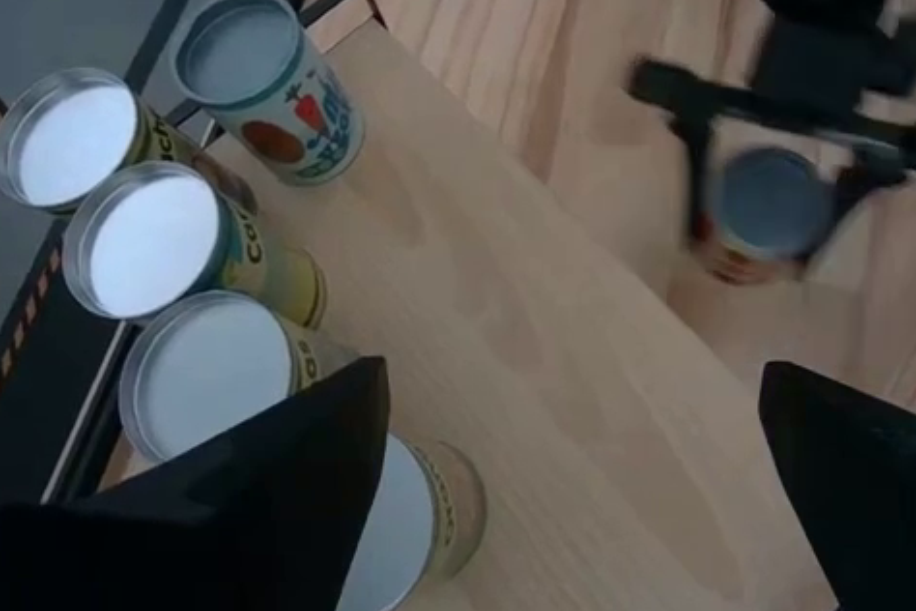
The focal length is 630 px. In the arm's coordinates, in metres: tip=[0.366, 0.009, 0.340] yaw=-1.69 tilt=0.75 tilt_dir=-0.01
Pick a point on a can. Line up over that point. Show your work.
Can: pixel (250, 68)
Going straight down, the gripper lands at: (599, 488)
Gap right in the image ~ -0.152 m
Gap up in the image ~ 0.179 m
Image right, in the arm's axes = (cos(yaw), sin(yaw)) = (cos(-1.69), sin(-1.69)) = (-0.119, -0.993)
Image up, in the arm's axes = (-sin(yaw), cos(yaw)) = (0.993, -0.119)
Move = gap right * image right + gap up * image up = -0.152 * (-0.119, -0.993) + 0.179 * (0.993, -0.119) = (0.196, 0.130) m
New position = tip + move = (0.366, 0.009) + (0.196, 0.130) = (0.562, 0.139) m
Length of the move = sqrt(0.196**2 + 0.130**2) = 0.235 m
Lined up before the move (within 0.02 m)? 0.235 >= 0.02, so no
